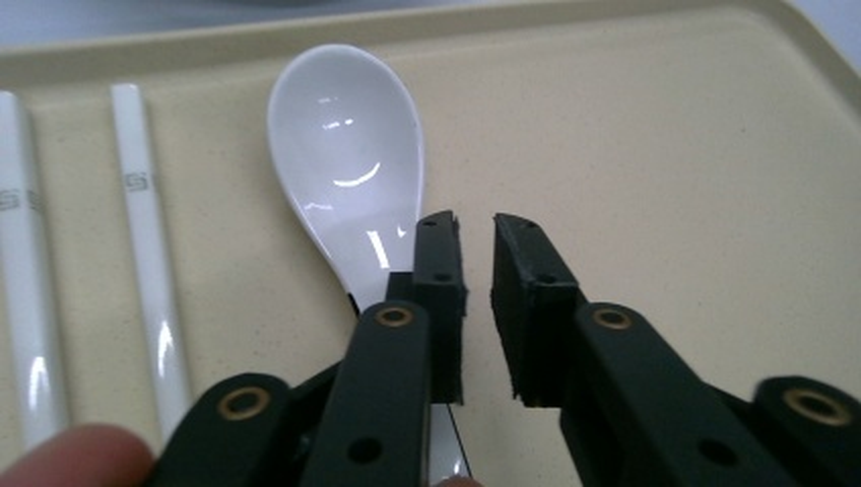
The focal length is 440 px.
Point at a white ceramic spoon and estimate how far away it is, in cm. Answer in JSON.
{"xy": [346, 126], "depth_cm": 12.5}
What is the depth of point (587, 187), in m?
0.158
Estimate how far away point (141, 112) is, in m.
0.119
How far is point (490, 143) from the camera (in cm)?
15.4
